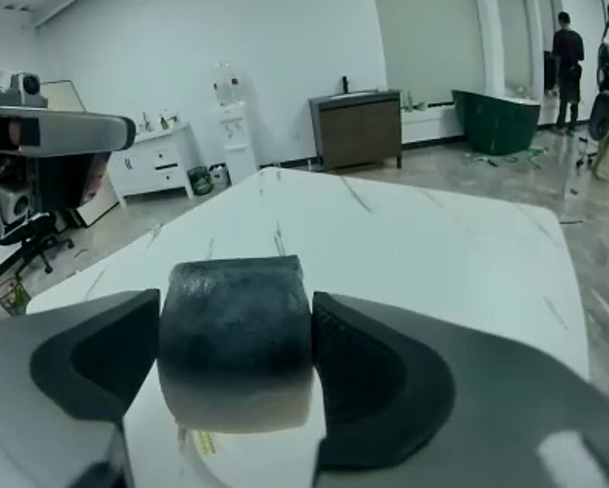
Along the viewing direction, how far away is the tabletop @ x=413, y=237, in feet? 1.3
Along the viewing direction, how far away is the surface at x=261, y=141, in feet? 8.3
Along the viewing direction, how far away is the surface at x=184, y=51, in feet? 5.7
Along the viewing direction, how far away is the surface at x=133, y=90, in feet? 6.2
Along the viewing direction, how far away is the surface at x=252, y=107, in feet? 7.5
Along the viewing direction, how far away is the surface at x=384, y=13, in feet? 6.3
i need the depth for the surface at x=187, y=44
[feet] 5.6
